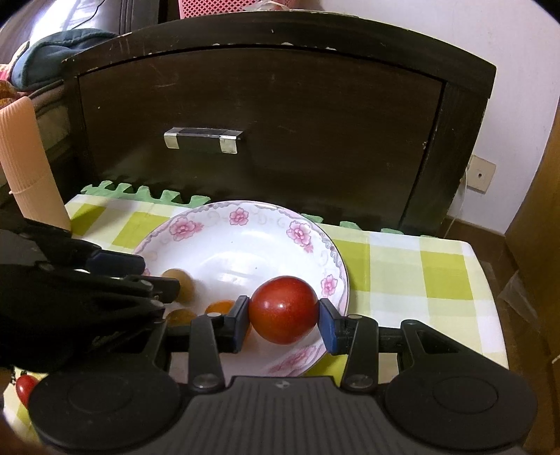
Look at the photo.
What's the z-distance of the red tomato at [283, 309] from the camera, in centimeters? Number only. 12.3
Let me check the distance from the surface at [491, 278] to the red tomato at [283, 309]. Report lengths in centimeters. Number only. 83.5
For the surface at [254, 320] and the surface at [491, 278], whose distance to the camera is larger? surface at [491, 278]
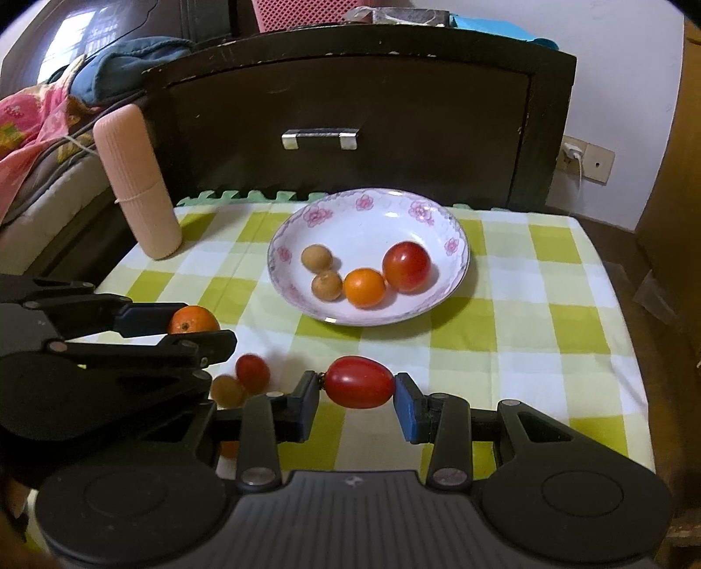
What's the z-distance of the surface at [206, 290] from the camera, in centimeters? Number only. 31.2
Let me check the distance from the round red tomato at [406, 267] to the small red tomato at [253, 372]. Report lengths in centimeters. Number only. 14.3
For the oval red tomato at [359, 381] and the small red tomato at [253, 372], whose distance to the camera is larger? small red tomato
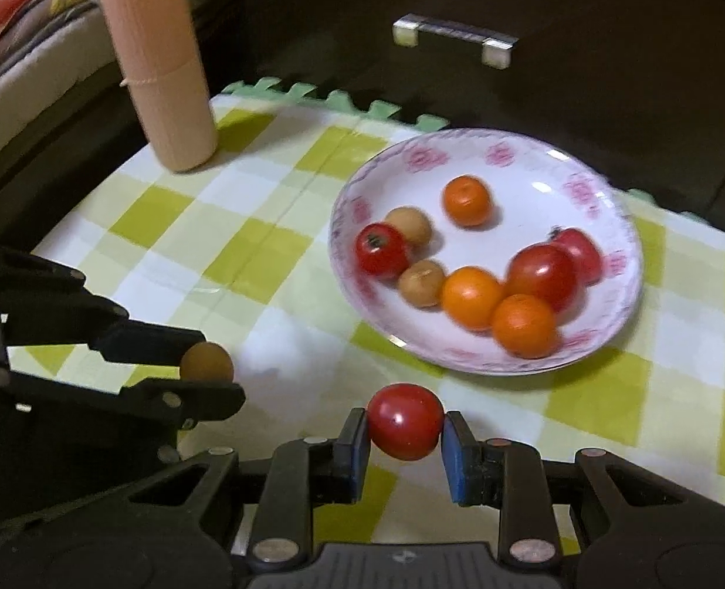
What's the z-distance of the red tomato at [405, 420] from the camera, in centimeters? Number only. 14.0
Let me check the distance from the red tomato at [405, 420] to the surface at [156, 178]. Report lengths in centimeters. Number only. 31.0
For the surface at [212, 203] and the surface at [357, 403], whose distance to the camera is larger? surface at [212, 203]
